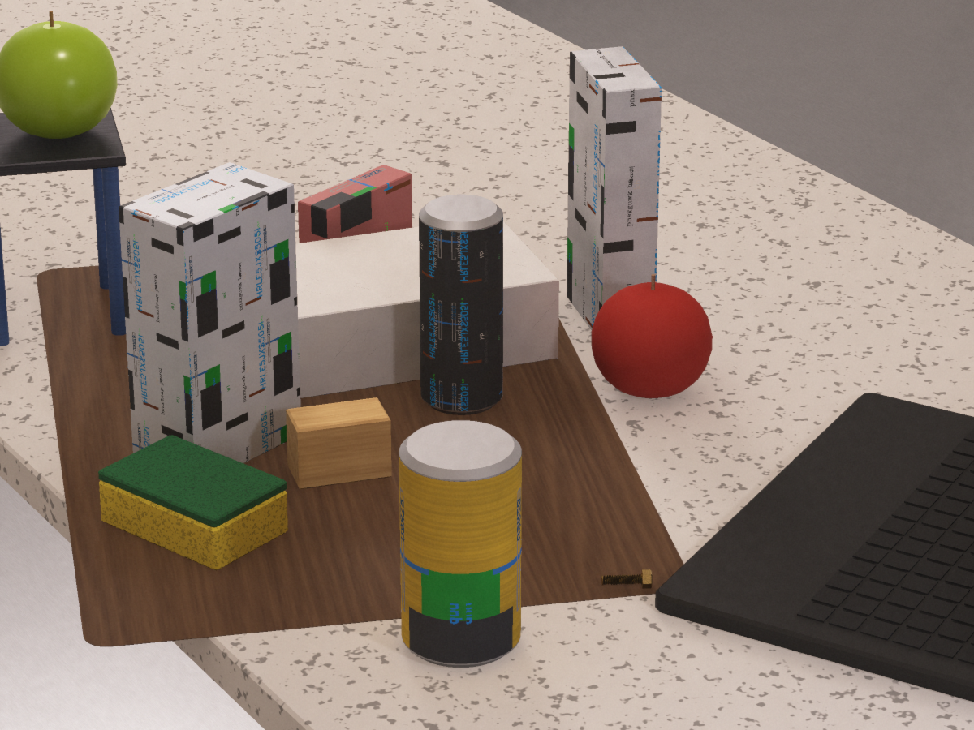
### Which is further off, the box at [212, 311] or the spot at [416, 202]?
the spot at [416, 202]

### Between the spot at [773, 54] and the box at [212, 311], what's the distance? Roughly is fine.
10 ft

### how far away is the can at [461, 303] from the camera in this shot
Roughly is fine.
6 ft

